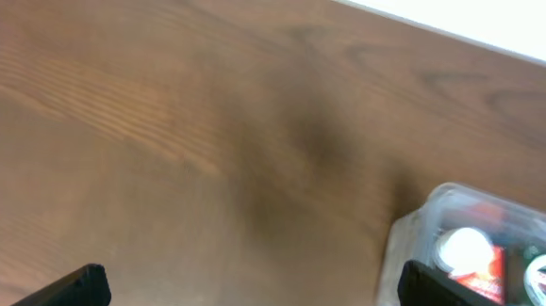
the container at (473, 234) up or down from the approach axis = down
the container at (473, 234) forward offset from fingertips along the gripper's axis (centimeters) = 12
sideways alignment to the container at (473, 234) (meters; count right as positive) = 0.18
